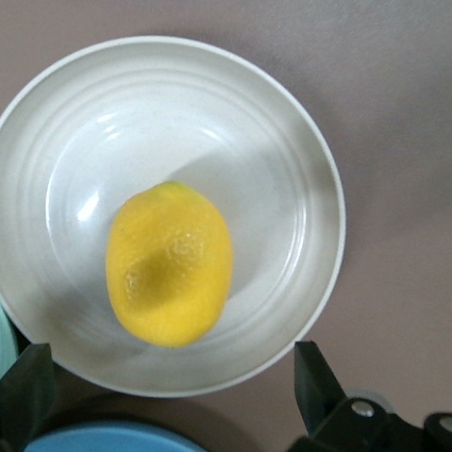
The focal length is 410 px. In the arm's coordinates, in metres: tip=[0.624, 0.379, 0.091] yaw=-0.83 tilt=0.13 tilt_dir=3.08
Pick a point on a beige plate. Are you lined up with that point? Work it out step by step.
Beige plate: at (262, 153)
Spot straight below the gripper: (180, 326)
Offset right in the picture: about 0.037 m
Offset up in the picture: about 0.070 m
Picture right, in the arm's axes = (cos(yaw), sin(yaw)) = (cos(-0.83), sin(-0.83)) = (0.675, -0.738)
Picture up, in the arm's axes = (-sin(yaw), cos(yaw)) = (0.738, 0.675)
Move = offset right * picture right + offset up * picture up = 0.037 * (0.675, -0.738) + 0.070 * (0.738, 0.675) = (0.077, 0.020) m
Goal = tip + move = (0.624, 0.379) + (0.077, 0.020) = (0.701, 0.399) m
Length of the move = sqrt(0.077^2 + 0.020^2) = 0.080 m
Lined up (within 0.02 m)? 0.080 >= 0.02, so no
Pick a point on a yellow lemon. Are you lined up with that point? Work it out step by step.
Yellow lemon: at (169, 264)
Spot straight below the gripper: (180, 326)
Offset right in the picture: about -0.004 m
Offset up in the picture: about 0.028 m
Picture right, in the arm's axes = (cos(yaw), sin(yaw)) = (cos(-0.83), sin(-0.83)) = (0.675, -0.738)
Picture up, in the arm's axes = (-sin(yaw), cos(yaw)) = (0.738, 0.675)
Move = offset right * picture right + offset up * picture up = -0.004 * (0.675, -0.738) + 0.028 * (0.738, 0.675) = (0.018, 0.022) m
Goal = tip + move = (0.624, 0.379) + (0.018, 0.022) = (0.642, 0.401) m
Length of the move = sqrt(0.018^2 + 0.022^2) = 0.028 m
Lined up (within 0.02 m)? 0.028 >= 0.02, so no
